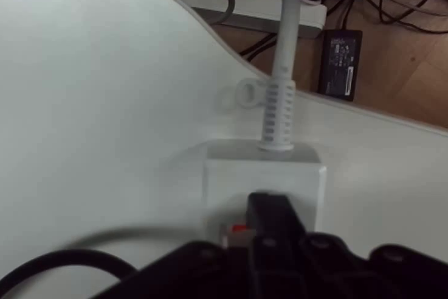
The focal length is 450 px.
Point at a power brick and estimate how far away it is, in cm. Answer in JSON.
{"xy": [339, 66], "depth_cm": 87.7}
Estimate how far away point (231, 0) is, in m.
0.823
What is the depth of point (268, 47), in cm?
91.3
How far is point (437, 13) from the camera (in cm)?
83.4
